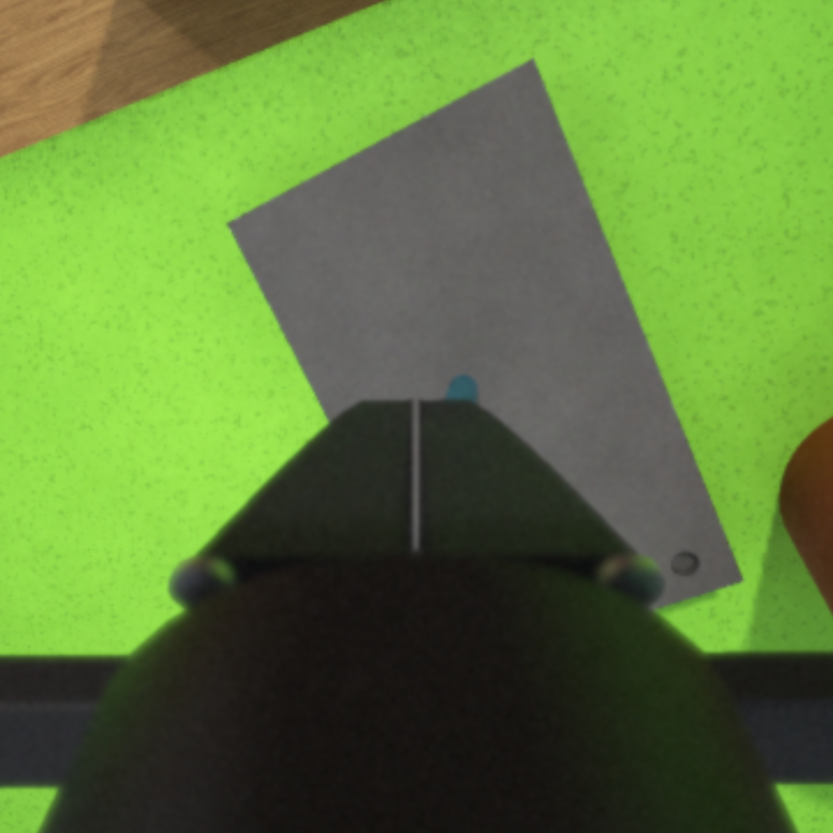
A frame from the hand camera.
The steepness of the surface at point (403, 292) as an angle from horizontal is 0°.
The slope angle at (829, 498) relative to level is 82°.
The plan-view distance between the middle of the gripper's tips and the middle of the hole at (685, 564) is 8 cm.
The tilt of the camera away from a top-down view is 19°.
